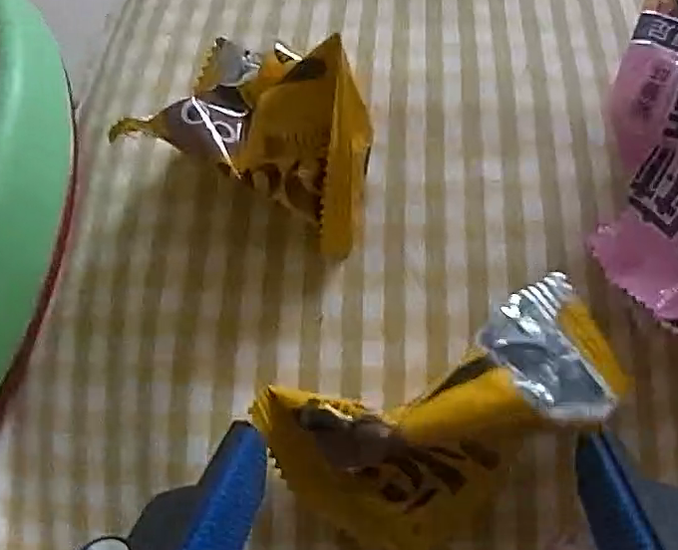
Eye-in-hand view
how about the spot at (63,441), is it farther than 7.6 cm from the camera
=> Yes
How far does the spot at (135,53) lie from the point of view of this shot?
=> ~18.7 cm
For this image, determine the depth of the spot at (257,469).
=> ~11.5 cm
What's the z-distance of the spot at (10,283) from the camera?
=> ~14.6 cm
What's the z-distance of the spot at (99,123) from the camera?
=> ~17.9 cm
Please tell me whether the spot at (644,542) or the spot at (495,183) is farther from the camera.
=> The spot at (495,183)
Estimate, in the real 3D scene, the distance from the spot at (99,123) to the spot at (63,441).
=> ~9.6 cm
